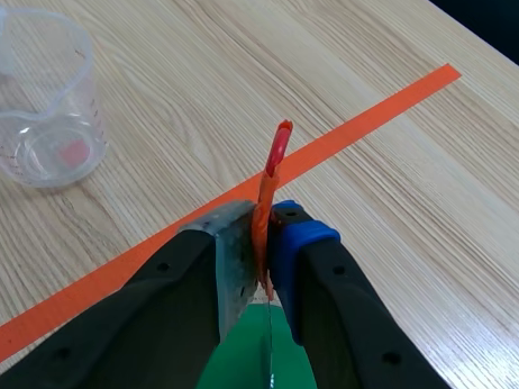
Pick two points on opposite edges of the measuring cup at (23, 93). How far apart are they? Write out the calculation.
True size ≈ 11.0 cm
Edges: (23, 8), (23, 182)
Apparent size = 182 − 8 = 174 px
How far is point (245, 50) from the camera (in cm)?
40.4
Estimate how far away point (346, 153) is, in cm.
35.6
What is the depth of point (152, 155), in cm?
33.2
